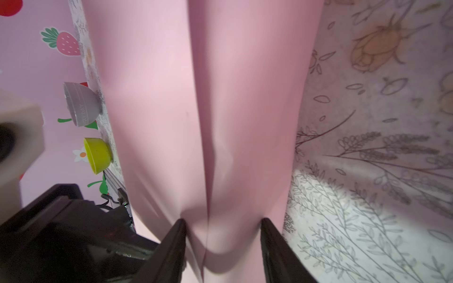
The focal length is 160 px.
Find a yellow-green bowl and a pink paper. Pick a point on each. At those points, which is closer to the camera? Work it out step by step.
Yellow-green bowl: at (96, 147), depth ≈ 48.2 cm
Pink paper: at (236, 41), depth ≈ 5.2 cm
Depths: 5.2 < 48.2
Closer to the camera: pink paper
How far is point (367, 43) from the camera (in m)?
0.081
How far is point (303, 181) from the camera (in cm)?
11.9
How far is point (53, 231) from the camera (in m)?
0.094
